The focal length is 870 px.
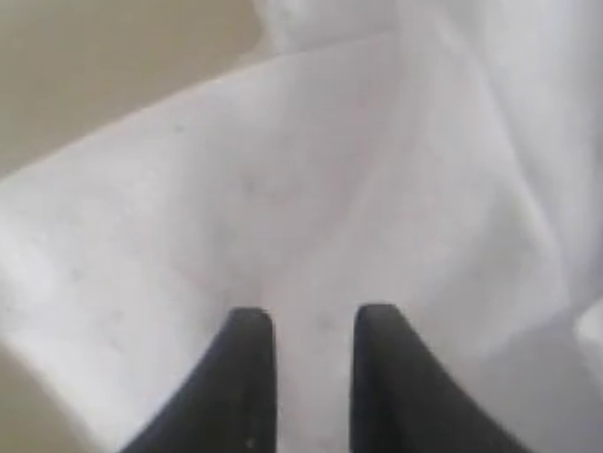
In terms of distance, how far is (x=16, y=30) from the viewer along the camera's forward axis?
7.11 inches

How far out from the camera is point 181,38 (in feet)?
0.58

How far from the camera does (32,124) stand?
0.18 m

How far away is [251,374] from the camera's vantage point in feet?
0.35

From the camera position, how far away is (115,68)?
0.586ft

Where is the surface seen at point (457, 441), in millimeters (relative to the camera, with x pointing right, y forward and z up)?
(15, 86, -21)

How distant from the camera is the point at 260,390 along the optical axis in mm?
114

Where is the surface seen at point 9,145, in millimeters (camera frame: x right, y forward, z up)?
(-60, 181, 17)

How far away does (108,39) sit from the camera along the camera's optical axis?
0.18m

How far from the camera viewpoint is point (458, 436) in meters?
0.09

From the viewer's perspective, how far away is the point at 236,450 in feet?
0.31
